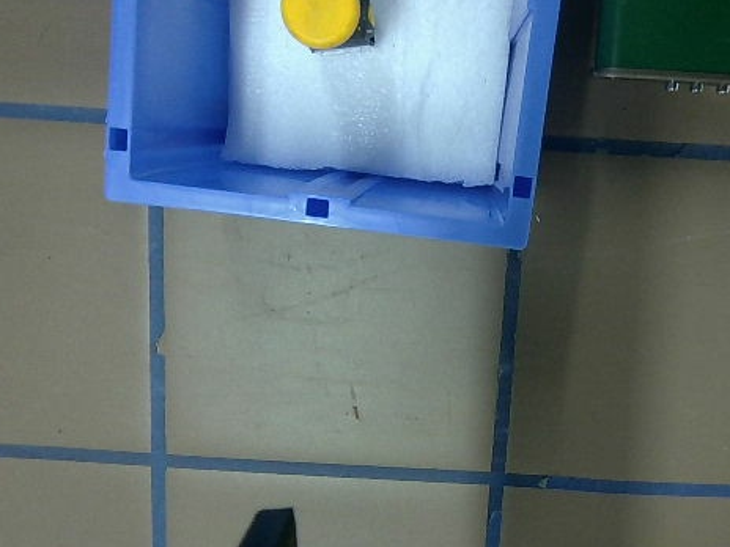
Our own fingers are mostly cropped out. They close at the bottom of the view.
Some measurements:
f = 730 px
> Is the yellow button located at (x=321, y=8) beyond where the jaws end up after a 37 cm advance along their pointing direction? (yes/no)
no
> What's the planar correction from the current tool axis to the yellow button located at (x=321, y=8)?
The in-plane displacement from the gripper axis to the yellow button located at (x=321, y=8) amounts to 0.080 m left and 0.159 m up.
